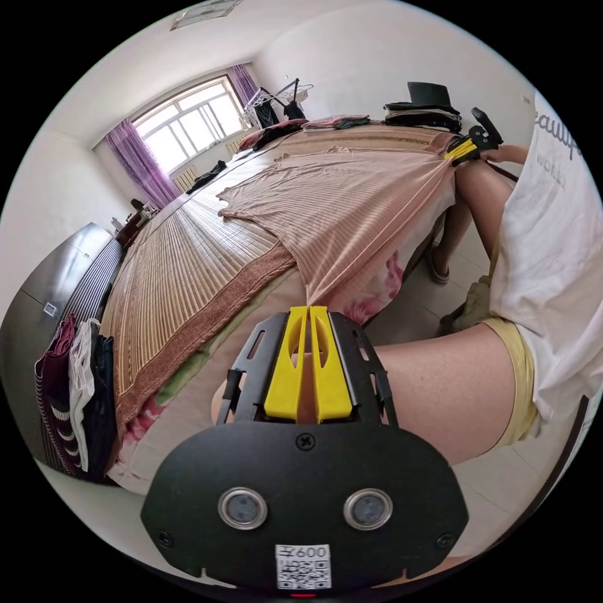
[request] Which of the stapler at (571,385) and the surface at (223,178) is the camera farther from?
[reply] stapler not found
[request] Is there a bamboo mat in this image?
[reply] yes
